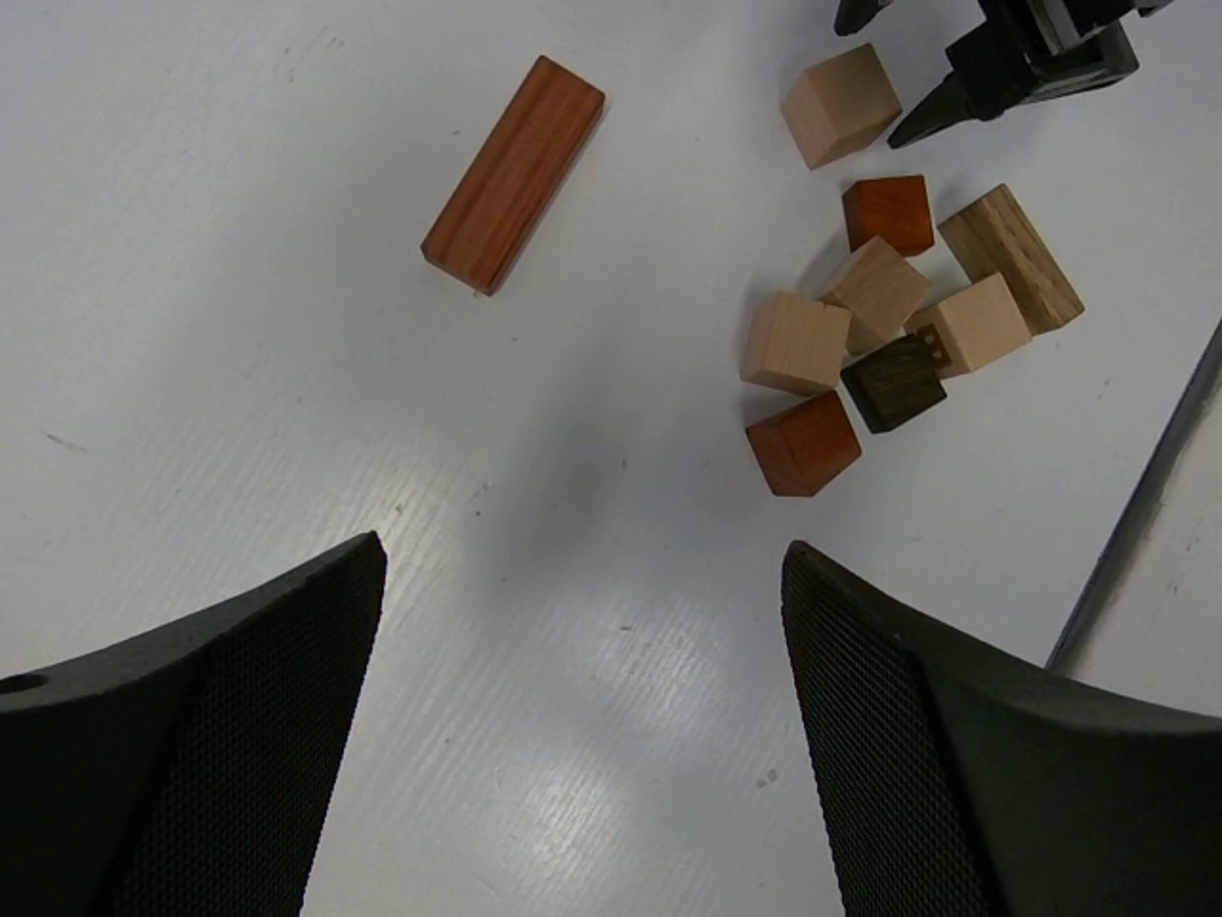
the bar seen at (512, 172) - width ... 3 cm
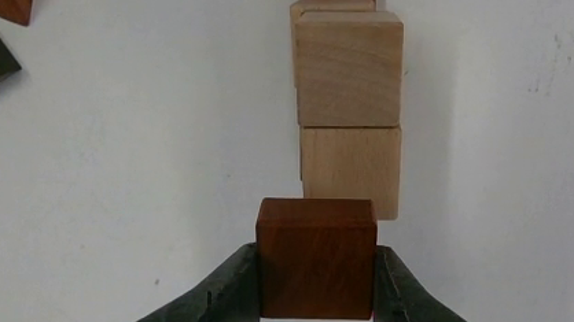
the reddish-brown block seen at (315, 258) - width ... 3 cm
